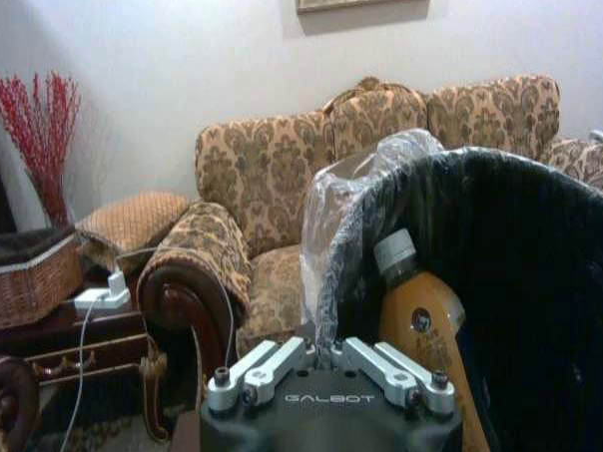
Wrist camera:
**Where along the depth axis is pixel (x=194, y=289), counting from the camera? Answer in m.**
1.19 m.

**pixel (x=233, y=311) vs pixel (x=3, y=99), which is further away**
Pixel (x=3, y=99).

**Please identify which of pixel (x=83, y=174) and pixel (x=149, y=391) is nearest the camera.**
Pixel (x=149, y=391).

**Where along the depth axis is pixel (x=18, y=121), counting from the camera? Answer in m.**
1.63 m.

**Please give distance of pixel (x=149, y=391) from pixel (x=83, y=174). Answer in m.**
1.19 m.

**How far is pixel (x=334, y=25) from where the picture was taken? Answer in m.**
1.92 m.

**I need the actual distance from pixel (x=233, y=311) to pixel (x=194, y=289), not the on-screen one. Answer in m.**
0.16 m.

